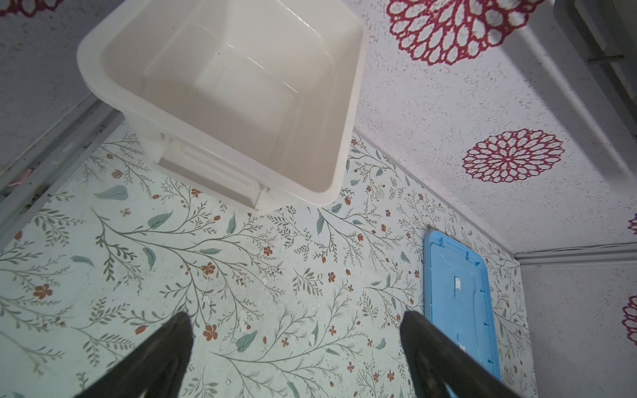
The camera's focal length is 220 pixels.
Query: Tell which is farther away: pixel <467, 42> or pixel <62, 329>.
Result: pixel <467, 42>
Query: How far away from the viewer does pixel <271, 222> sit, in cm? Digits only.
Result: 37.6
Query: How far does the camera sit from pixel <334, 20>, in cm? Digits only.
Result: 36.7
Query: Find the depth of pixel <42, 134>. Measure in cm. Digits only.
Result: 30.0
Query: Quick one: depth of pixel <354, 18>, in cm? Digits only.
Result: 35.7
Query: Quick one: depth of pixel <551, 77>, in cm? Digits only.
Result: 37.6
